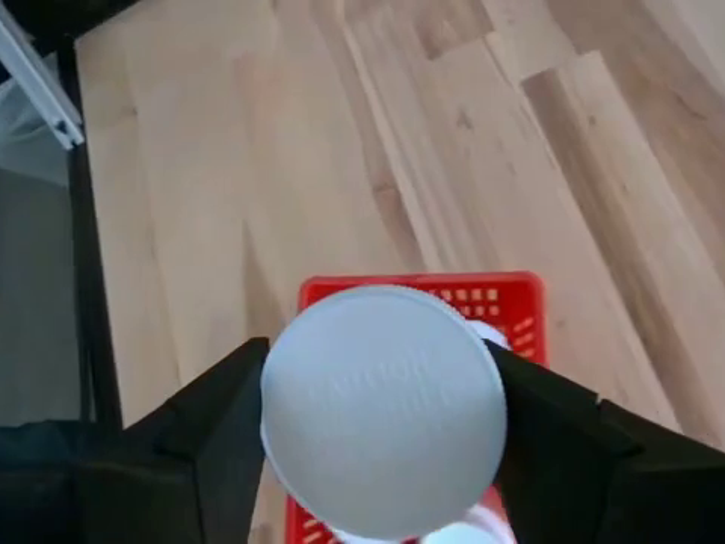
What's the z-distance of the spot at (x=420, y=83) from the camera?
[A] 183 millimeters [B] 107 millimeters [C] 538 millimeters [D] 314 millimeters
D
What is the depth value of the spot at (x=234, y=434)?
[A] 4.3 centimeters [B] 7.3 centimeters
B
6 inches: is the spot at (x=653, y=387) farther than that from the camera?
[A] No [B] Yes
B
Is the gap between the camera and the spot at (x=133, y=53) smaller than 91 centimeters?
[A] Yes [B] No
A
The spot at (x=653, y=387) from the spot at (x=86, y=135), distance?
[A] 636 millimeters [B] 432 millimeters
B
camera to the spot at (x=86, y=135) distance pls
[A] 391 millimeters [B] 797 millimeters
A
